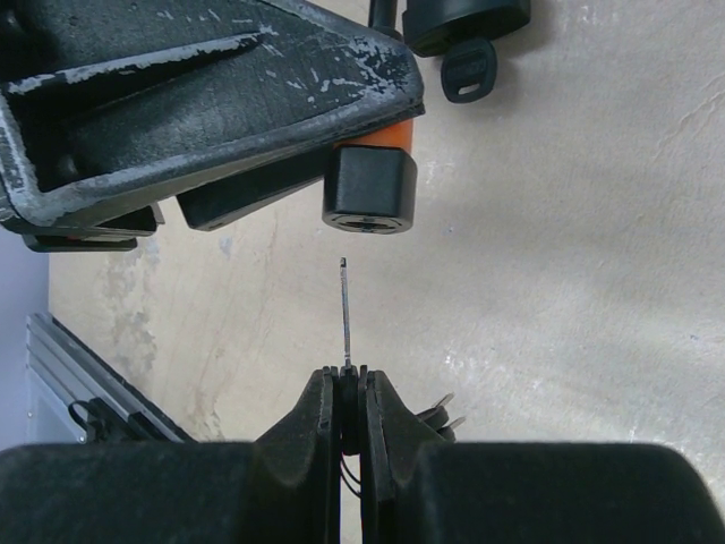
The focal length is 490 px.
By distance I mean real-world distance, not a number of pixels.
distance from the point at column 340, row 312 to the point at column 515, row 186 is roughly 13.2 cm
Of the point at column 515, row 186 and the point at column 677, row 248, the camera is closer to the point at column 677, row 248.
The distance between the lens and the point at column 350, row 180 is 11.2 cm.
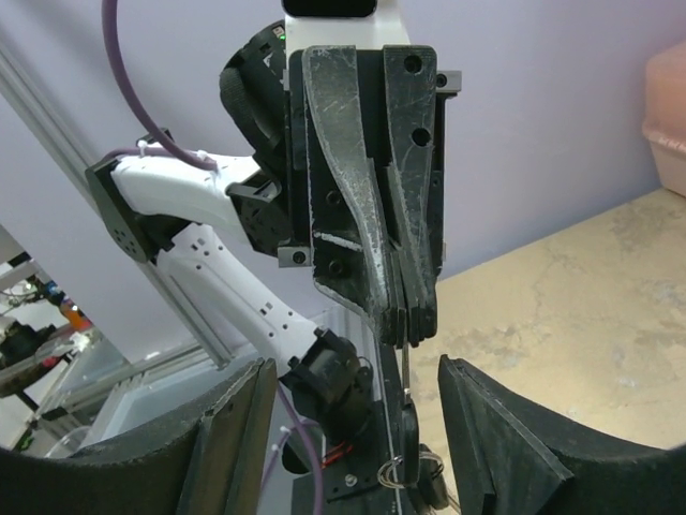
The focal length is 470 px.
distance from the point at column 637, row 129 to the point at column 181, row 400 is roughly 90.4 cm
Of the point at column 250, row 174 and the point at column 437, row 240, the camera is closer to the point at column 437, row 240.
The distance between the lens and the point at column 209, row 435 is 8.1 cm.
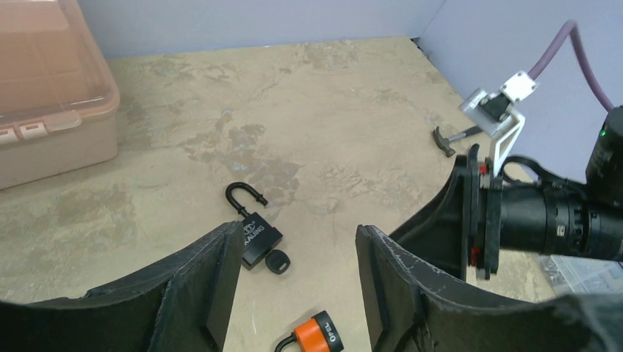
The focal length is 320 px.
distance from the point at column 503, row 67 to the point at column 128, row 136 is roughly 75.2 cm
Of the point at column 503, row 67 and the point at column 47, row 110, the camera is closer to the point at column 47, row 110.
The distance between the lens and the point at column 364, row 333 is 38.4 cm.
